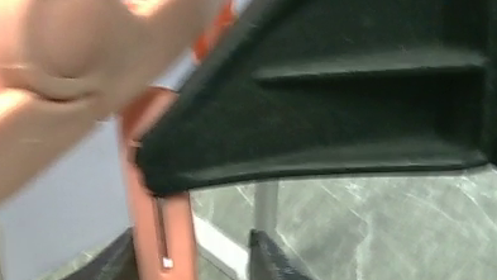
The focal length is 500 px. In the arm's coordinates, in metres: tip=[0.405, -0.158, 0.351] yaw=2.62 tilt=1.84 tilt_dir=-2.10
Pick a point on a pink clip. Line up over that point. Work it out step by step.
Pink clip: at (163, 221)
Spot straight below the gripper: (197, 239)
Gap right in the picture ≈ -0.007 m
Gap up in the picture ≈ -0.014 m (as if seen from straight overhead; perspective puts the point's pixel above the landing spot)
Picture right, in the arm's axes = (cos(yaw), sin(yaw)) = (cos(2.62), sin(2.62)) = (-0.867, 0.498)
Picture up, in the arm's axes = (-sin(yaw), cos(yaw)) = (-0.498, -0.867)
Move = gap right × picture right + gap up × picture up = -0.007 × (-0.867, 0.498) + (-0.014) × (-0.498, -0.867) = (0.013, 0.009) m
Goal = tip + move = (0.405, -0.158) + (0.013, 0.009) = (0.418, -0.149) m
Distance to move = √(0.013² + 0.009²) = 0.016 m
Lined up to begin with (within 0.02 m)? 0.016 < 0.02, so yes
